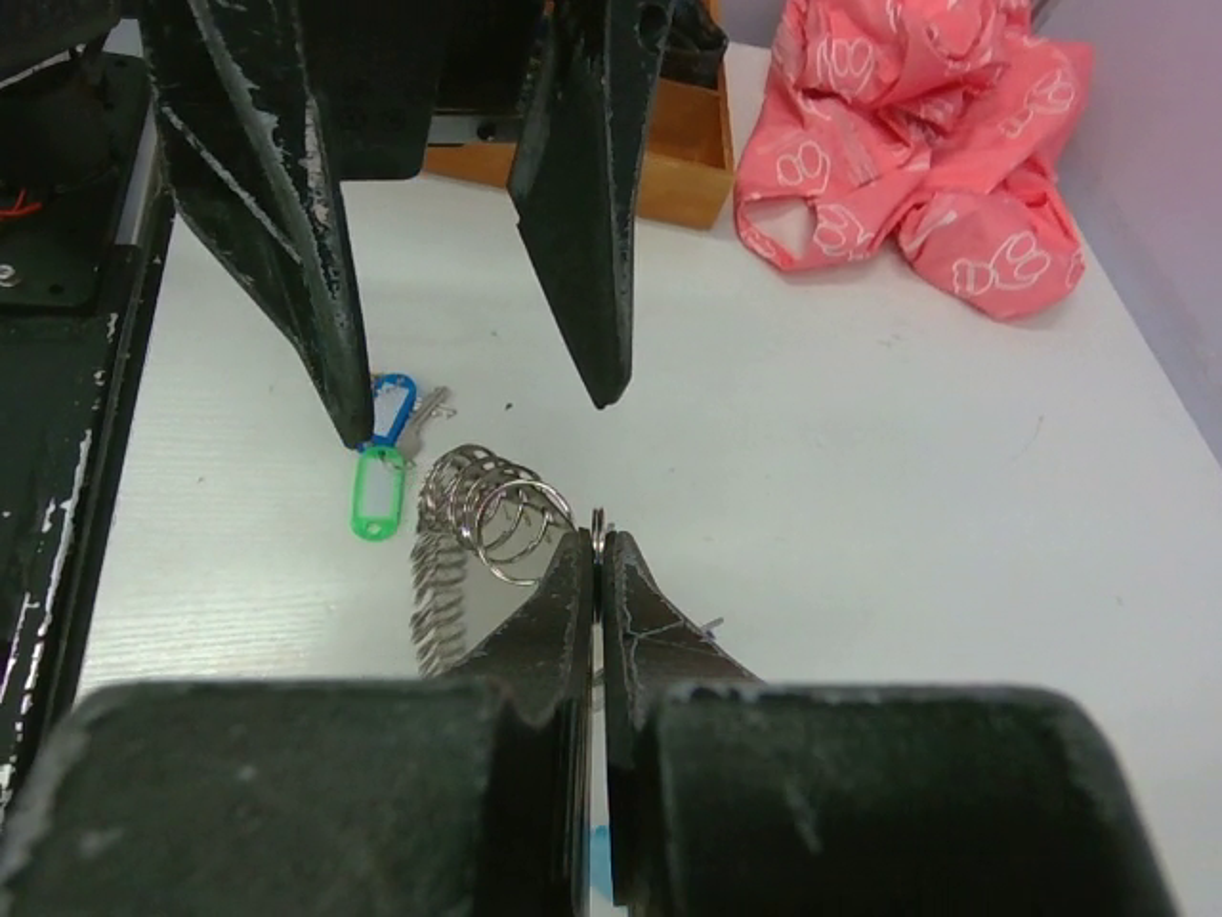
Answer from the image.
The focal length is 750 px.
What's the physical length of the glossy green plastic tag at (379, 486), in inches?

1.9 inches

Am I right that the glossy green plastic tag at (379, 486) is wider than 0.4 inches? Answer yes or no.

yes

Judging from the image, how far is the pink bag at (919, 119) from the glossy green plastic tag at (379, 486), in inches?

20.3 inches

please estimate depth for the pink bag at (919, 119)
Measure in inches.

23.4 inches

